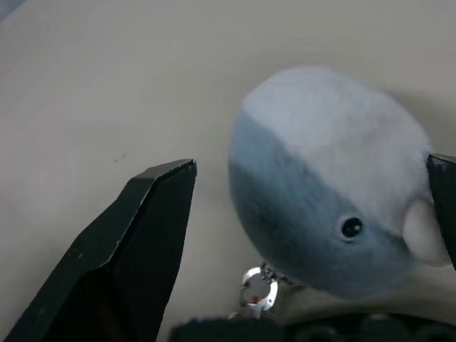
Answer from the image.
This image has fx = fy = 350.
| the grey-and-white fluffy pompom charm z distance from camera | 0.088 m |
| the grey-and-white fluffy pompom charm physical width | 0.058 m |
